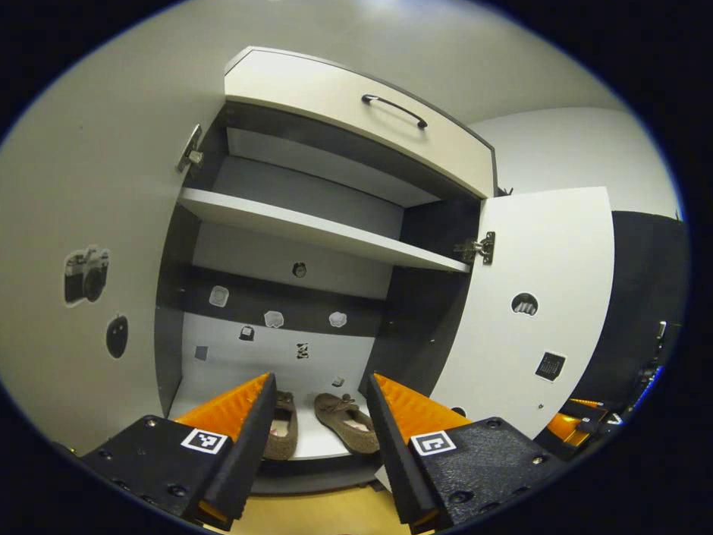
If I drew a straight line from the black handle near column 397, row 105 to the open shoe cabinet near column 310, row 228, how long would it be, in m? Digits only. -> 0.264
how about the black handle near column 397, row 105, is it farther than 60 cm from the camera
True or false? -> false
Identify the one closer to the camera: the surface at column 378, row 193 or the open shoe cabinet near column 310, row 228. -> open shoe cabinet near column 310, row 228
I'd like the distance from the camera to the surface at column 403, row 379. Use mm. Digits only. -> 492
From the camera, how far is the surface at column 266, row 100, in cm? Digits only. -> 22.8
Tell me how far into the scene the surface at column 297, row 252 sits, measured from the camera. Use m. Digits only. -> 0.508
